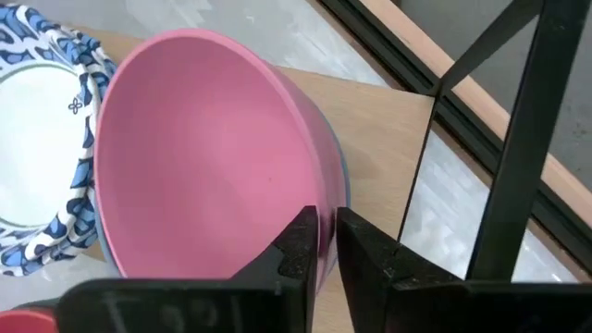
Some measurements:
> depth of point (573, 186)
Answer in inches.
The camera is 8.8 in from point (573, 186).
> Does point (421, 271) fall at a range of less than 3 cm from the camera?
No.
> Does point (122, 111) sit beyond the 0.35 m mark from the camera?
No.
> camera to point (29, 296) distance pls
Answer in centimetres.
32.5 cm or so.
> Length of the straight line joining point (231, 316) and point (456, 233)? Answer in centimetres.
roughly 25.2 cm
